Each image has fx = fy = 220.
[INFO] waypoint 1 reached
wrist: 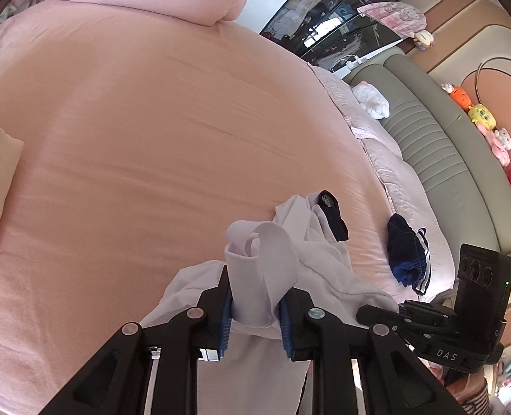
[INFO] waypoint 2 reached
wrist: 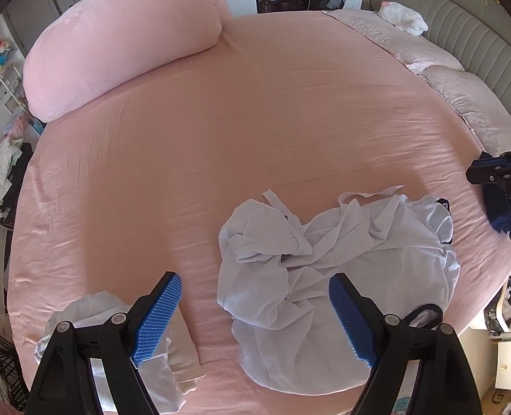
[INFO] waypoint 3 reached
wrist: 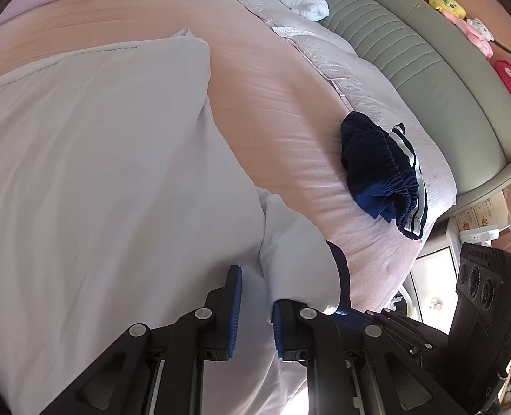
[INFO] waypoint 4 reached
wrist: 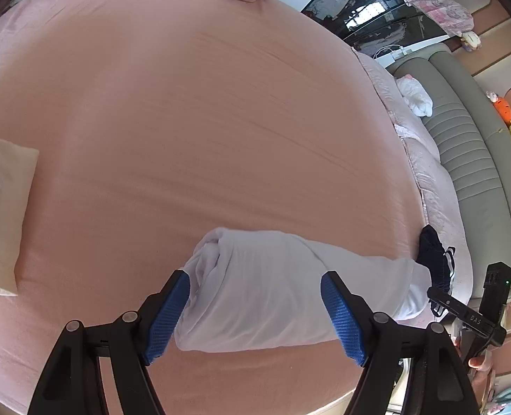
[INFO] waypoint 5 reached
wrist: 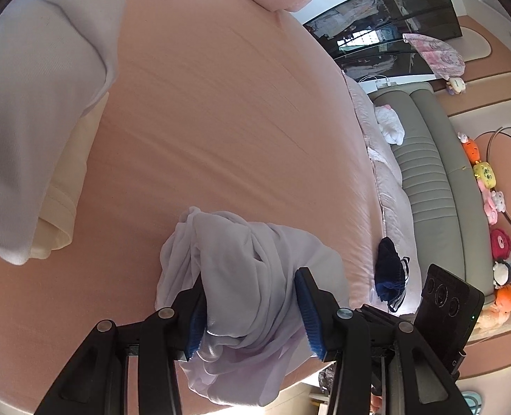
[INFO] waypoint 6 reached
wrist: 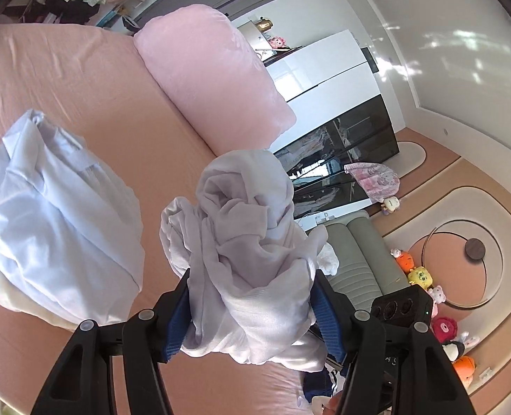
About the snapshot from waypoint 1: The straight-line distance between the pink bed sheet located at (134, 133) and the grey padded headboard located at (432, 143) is 121.6 cm.
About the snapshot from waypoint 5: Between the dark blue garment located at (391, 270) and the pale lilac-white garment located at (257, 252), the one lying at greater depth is the dark blue garment.
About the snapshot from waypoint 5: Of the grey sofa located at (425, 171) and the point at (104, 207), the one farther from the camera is the grey sofa located at (425, 171).
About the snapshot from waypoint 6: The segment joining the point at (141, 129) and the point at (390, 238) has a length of 180.3 cm.
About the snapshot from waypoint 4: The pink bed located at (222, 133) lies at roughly 20.4 cm from the camera.
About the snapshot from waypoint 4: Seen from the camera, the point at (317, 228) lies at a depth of 22.7 cm.
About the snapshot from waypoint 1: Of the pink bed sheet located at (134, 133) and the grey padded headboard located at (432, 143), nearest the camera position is the pink bed sheet.
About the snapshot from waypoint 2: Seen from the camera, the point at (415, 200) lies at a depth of 29.8 cm.
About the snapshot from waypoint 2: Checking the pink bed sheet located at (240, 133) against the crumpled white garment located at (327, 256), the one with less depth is the crumpled white garment.
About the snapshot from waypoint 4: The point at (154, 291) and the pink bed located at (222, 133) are 15.5 cm apart.
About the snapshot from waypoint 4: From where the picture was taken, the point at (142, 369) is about 4.2 cm away.
